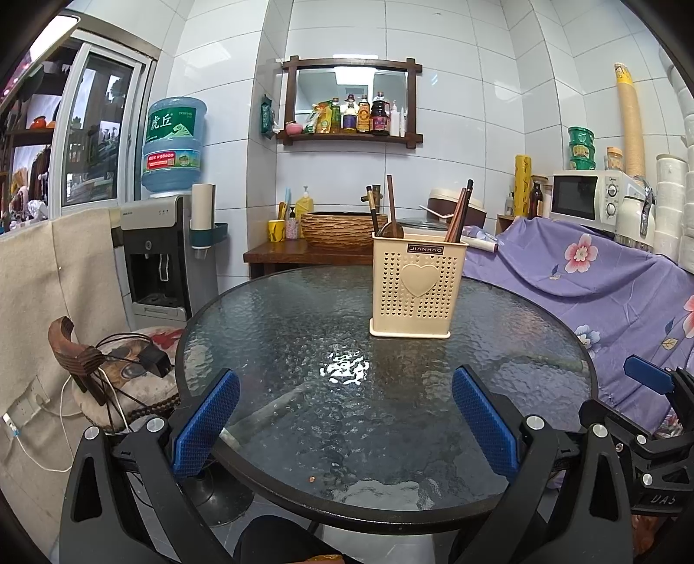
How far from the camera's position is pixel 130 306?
0.858m

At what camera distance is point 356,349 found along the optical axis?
385mm

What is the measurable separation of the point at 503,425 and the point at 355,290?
1.854 feet

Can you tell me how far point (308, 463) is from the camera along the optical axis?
0.195 metres

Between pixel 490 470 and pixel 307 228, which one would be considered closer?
pixel 490 470

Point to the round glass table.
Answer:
(277,339)

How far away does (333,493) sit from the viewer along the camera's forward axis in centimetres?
16.7

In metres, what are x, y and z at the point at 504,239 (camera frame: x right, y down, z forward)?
(0.725, -0.239, 1.060)

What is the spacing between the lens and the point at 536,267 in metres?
0.853

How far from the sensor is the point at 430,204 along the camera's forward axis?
1230mm

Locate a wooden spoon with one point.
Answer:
(390,208)

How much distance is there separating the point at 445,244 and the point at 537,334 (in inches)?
11.09

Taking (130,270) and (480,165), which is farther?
(480,165)

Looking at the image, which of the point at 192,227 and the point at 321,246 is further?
the point at 321,246

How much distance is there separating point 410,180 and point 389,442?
53.84 inches

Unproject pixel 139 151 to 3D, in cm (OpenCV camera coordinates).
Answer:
(-90.9, -61.4, 77.4)

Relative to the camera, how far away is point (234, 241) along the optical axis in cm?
105.9

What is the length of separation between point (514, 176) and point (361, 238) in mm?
1100

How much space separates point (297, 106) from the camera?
1213 mm
